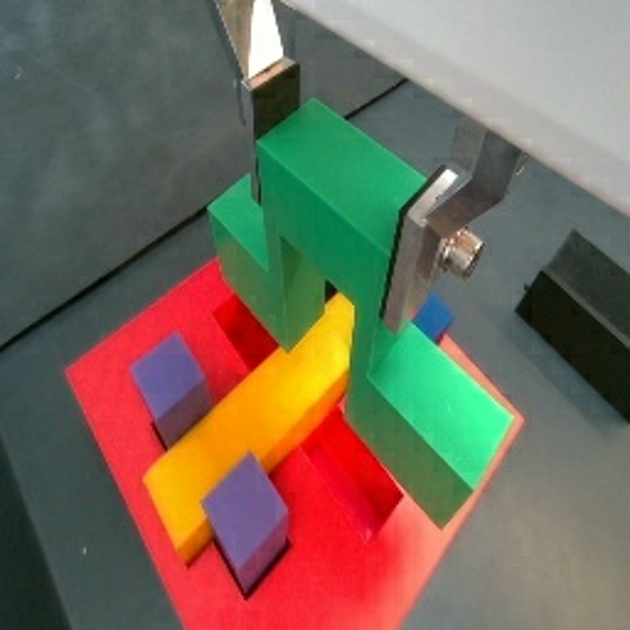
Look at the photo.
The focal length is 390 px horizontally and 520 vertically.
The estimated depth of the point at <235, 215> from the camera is 217 millimetres.
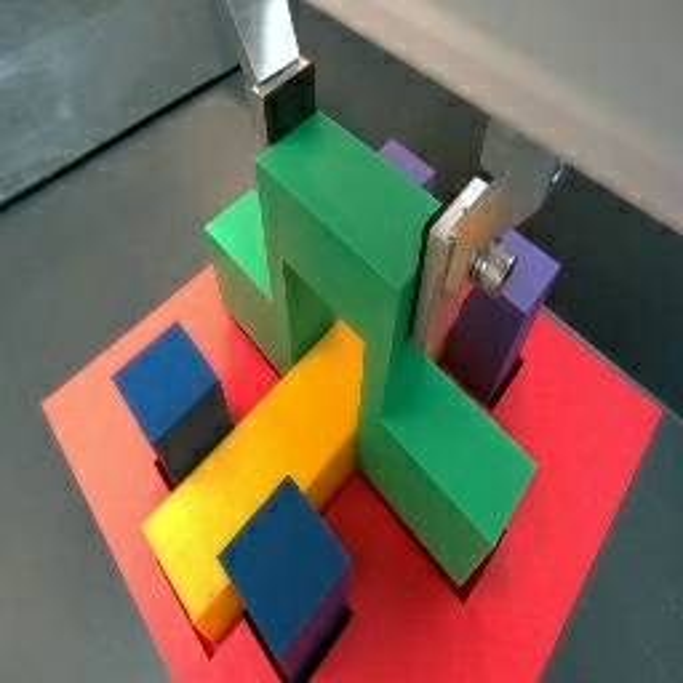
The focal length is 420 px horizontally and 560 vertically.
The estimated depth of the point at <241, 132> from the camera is 409 millimetres.
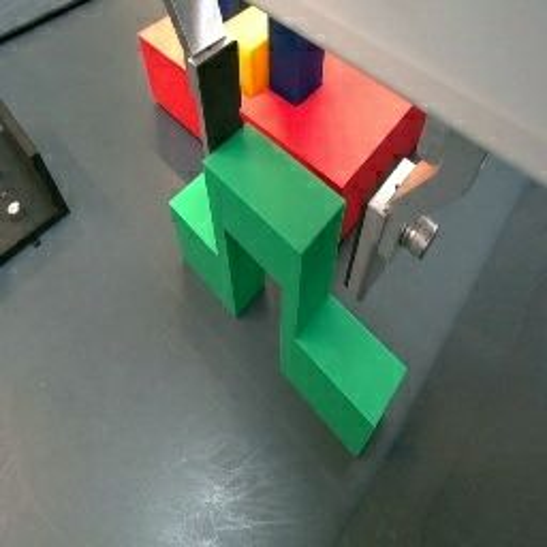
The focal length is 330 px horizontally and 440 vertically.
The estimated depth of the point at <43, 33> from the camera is 418 millimetres.
